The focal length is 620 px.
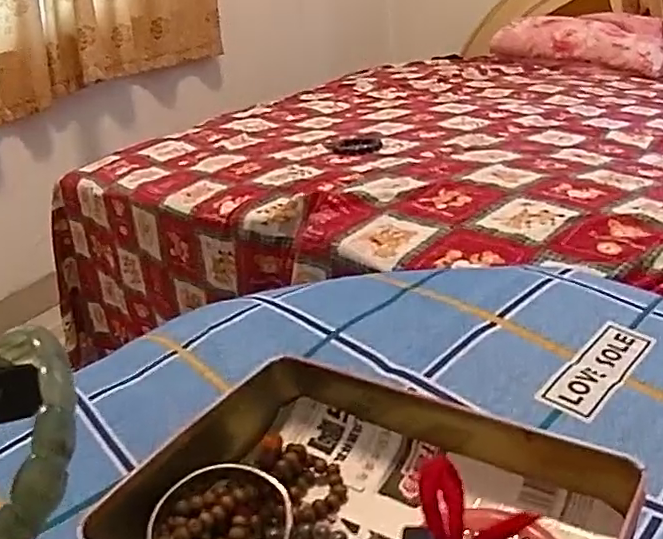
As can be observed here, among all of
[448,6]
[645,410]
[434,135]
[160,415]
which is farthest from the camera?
[448,6]

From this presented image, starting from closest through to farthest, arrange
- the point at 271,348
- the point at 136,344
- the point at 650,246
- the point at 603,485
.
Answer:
the point at 603,485 < the point at 271,348 < the point at 136,344 < the point at 650,246

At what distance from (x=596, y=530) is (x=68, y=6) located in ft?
6.818

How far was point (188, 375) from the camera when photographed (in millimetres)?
389

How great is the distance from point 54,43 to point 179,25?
19.14 inches

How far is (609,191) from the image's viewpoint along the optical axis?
642mm

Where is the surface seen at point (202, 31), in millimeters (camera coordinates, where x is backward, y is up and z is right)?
(-2171, 907, -508)

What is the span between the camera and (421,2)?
8.771 feet

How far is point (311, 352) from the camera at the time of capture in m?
0.398

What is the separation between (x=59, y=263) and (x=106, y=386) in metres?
1.019

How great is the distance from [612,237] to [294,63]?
2.263m

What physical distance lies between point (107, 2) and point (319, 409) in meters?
1.950

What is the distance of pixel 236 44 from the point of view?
92.42 inches

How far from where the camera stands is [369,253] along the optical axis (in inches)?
23.45

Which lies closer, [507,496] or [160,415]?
[507,496]

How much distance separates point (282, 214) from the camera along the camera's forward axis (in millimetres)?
723

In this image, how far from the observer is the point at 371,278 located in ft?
1.576

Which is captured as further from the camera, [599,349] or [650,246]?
[650,246]

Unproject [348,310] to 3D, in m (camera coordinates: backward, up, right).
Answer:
(-0.433, -0.029, 0.012)

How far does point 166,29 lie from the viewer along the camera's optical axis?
2056 mm

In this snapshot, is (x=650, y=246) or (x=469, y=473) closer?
(x=469, y=473)

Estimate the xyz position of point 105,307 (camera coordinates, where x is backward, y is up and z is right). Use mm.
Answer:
(-1222, -62, -473)

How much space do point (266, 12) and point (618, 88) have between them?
4.903 feet
